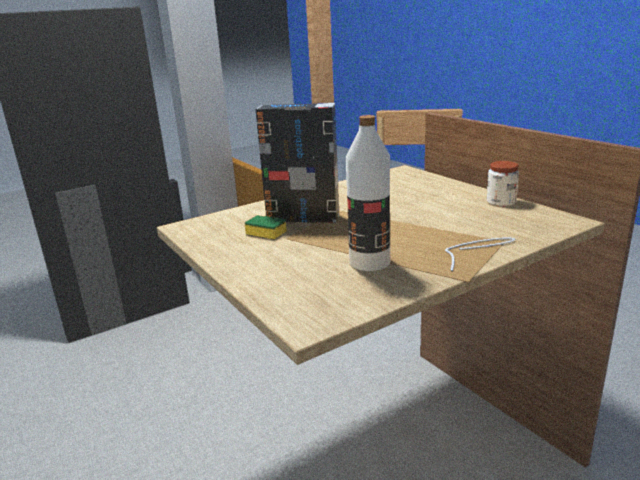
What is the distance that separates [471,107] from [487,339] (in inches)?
107.25

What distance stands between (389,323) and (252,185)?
172.2cm

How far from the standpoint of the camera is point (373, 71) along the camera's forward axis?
4.965 metres

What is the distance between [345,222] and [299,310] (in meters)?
0.440

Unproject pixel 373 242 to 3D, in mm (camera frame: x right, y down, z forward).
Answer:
(109, 5, 1109)

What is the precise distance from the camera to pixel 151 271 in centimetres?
259.2

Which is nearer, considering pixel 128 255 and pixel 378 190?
pixel 378 190

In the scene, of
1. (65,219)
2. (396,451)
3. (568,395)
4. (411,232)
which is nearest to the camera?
(411,232)

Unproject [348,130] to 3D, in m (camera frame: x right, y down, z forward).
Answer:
(0.288, -1.107, 5.501)

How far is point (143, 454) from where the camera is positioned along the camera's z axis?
1.825 meters

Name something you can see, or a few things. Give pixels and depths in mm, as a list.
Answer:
- bottle (368, 199): 1072 mm

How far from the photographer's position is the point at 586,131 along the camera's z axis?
3.489 m

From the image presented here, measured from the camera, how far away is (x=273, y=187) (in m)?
1.384

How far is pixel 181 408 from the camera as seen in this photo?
79.87 inches

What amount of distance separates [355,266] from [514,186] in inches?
21.65

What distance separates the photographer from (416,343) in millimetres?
2335

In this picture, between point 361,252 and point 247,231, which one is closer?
point 361,252

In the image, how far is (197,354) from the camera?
2345mm
